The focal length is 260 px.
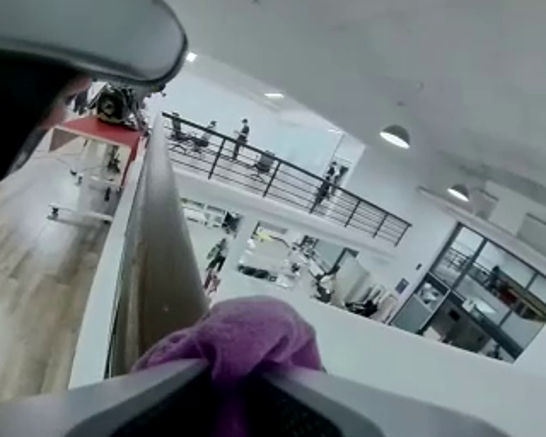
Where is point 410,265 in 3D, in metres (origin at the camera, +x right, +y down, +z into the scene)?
(3.910, 1.276, 6.882)

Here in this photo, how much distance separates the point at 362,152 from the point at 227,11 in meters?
3.92

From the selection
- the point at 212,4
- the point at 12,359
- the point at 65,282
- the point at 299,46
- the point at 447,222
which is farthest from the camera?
the point at 447,222

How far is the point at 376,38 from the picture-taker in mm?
3390

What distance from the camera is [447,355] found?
3.626 ft

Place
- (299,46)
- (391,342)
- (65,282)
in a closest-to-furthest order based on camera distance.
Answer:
(65,282) < (391,342) < (299,46)

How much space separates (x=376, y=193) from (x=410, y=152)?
129.0 centimetres

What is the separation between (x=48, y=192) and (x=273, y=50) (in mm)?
3828

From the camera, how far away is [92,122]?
1.91 meters

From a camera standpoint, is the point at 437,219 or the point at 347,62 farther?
the point at 437,219

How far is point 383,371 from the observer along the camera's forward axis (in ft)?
4.42

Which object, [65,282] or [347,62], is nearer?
[65,282]

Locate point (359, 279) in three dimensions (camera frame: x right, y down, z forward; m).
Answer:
(2.781, 1.901, 7.972)

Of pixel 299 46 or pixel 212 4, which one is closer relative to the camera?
pixel 212 4

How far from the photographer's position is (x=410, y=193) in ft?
22.14

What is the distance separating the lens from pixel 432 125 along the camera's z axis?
4.94 metres

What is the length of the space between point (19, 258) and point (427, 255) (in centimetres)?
800.1

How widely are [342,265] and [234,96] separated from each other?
21.578ft

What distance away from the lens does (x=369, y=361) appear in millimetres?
1448

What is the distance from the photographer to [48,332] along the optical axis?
0.86m

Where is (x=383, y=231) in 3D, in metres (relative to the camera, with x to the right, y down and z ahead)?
(3.057, 0.331, 6.950)

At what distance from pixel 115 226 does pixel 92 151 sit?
63.1 centimetres

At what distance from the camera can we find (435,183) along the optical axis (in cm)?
647.1
